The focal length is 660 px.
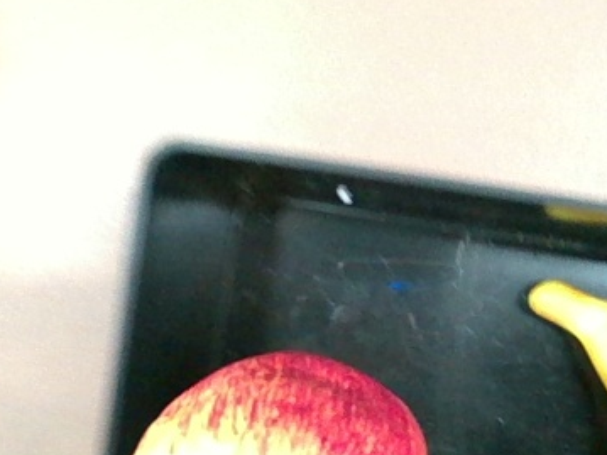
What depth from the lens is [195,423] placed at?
12.0cm

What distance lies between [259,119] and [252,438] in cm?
23.4

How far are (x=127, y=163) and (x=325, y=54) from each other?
4.48 inches

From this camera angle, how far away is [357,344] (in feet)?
1.033

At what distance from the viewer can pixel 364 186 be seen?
0.250 m

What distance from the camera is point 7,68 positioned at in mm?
353

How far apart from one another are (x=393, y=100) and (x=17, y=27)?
0.199 m

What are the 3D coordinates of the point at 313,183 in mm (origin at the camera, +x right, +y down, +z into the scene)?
(4, -17, 263)

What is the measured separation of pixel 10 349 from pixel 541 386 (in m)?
0.273

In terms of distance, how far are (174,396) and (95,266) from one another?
98 millimetres

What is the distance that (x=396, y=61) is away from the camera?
319 millimetres

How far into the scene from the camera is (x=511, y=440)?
301 mm

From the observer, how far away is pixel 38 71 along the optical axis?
0.350 m

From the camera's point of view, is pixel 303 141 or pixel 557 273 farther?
pixel 303 141

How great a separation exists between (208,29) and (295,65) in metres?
0.048

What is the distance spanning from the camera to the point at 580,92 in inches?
11.95

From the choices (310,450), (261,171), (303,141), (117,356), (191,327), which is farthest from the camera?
(303,141)

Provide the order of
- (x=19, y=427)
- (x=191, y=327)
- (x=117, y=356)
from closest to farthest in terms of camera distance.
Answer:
(x=117, y=356) → (x=191, y=327) → (x=19, y=427)

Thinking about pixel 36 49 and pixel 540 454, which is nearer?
pixel 540 454

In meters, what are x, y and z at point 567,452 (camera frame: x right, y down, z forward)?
(0.124, 0.106, 0.296)

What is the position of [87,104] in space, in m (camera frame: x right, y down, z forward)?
(-0.111, -0.063, 0.346)

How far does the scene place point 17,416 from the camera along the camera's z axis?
34.7 cm

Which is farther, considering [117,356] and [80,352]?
[80,352]
